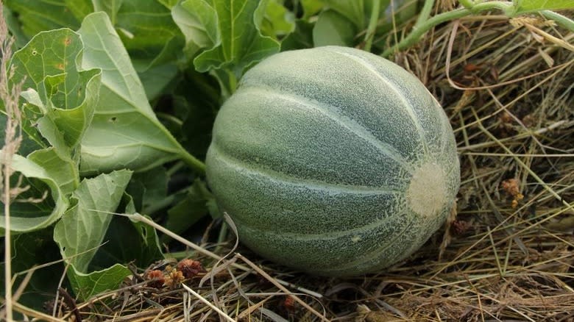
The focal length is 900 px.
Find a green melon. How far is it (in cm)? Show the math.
Pixel: (332, 161)
Opposite edges: (215, 134), (458, 187)
Size in the image = √((458 - 215)² + (187 - 134)²) = 249 px
Actual size ≈ 16.3 cm
Depth = focal length · actual size / size in the image = 900 · 16.3 / 249 = 58.9 cm
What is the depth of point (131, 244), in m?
0.660
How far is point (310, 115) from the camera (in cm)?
58.6
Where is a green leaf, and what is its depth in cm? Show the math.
Pixel: (122, 109)
Opposite edges: (91, 14), (141, 170)
Size in the image = √((141 - 91)² + (170 - 14)²) = 164 px
Actual size ≈ 12.0 cm
Depth = focal length · actual size / size in the image = 900 · 12.0 / 164 = 65.9 cm
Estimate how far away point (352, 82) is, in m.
0.596
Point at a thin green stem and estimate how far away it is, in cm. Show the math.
Pixel: (424, 29)
Opposite edges: (380, 54), (467, 9)
Size in the image = √((467 - 380)² + (54 - 9)²) = 98 px
Actual size ≈ 7.4 cm
Depth = focal length · actual size / size in the image = 900 · 7.4 / 98 = 68.0 cm
